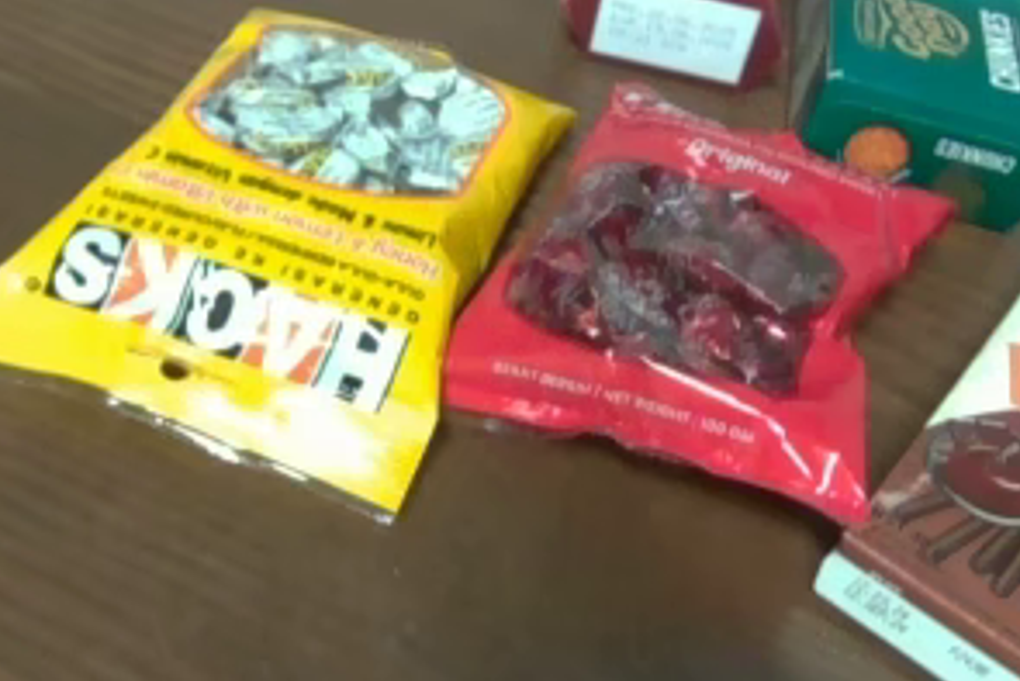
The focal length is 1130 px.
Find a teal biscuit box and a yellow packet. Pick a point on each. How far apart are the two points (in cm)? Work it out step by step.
Teal biscuit box: at (924, 74), depth ≈ 35.1 cm
Yellow packet: at (250, 274), depth ≈ 27.3 cm
Gap in the image plane ≈ 20.7 cm
Depth gap = 35.1 − 27.3 = 7.8 cm
Total distance = √(gap in the image plane² + depth gap²) = √(20.7² + 7.8²) = 22.1 cm
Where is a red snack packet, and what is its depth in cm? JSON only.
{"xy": [648, 333], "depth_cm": 27.4}
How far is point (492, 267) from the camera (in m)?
0.32
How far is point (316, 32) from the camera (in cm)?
34.4
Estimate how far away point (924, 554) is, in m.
0.25
